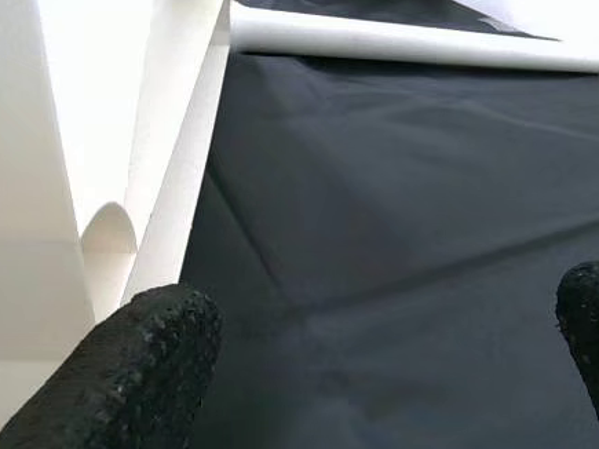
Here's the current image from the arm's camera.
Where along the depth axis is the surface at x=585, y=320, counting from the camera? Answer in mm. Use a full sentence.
The surface at x=585, y=320 appears at a camera distance of 86 millimeters.
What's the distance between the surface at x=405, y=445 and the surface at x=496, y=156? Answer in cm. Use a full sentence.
The actual distance between the surface at x=405, y=445 and the surface at x=496, y=156 is close to 25.4 centimeters.
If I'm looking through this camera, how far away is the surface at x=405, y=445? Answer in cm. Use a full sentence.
In this image, the depth of the surface at x=405, y=445 is roughly 18.5 centimeters.
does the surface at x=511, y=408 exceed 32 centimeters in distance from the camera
No
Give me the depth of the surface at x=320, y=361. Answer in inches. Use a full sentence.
In this image, the depth of the surface at x=320, y=361 is roughly 8.6 inches.
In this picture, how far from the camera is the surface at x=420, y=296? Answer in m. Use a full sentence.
From where the picture was taken, the surface at x=420, y=296 is about 0.252 meters away.
